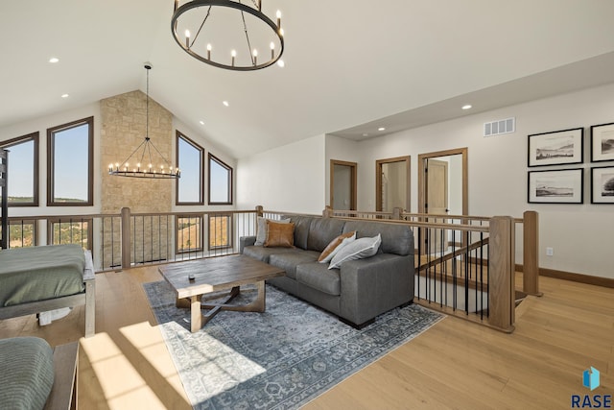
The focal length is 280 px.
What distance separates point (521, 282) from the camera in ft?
12.7

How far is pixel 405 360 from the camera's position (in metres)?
2.06

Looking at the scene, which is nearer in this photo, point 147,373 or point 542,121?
point 147,373

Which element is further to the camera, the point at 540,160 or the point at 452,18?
the point at 540,160

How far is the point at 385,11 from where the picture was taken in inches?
124

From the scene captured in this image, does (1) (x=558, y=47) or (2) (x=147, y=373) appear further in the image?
(1) (x=558, y=47)

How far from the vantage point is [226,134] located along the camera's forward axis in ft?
25.1

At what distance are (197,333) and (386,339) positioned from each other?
5.46 feet

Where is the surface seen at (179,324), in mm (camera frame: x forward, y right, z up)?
(2668, -1226, -1147)

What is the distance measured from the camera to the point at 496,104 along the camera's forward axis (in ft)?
14.1

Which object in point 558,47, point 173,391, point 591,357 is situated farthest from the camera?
point 558,47

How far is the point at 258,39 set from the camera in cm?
421

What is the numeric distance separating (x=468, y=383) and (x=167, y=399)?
1.90m

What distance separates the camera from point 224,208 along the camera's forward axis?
902 centimetres

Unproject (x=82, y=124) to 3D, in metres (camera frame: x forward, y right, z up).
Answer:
(6.80, -5.50, 1.98)

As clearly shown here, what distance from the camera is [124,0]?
147 inches

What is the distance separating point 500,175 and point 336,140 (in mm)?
3133

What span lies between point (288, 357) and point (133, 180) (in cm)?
713

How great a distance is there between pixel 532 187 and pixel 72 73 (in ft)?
25.9

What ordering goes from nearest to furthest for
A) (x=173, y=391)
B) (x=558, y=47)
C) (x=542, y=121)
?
1. (x=173, y=391)
2. (x=558, y=47)
3. (x=542, y=121)

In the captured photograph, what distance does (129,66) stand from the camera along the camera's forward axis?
5707 mm

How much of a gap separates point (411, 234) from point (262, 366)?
201cm

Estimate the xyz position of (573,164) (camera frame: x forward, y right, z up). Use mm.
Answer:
(3900, 3753, 568)
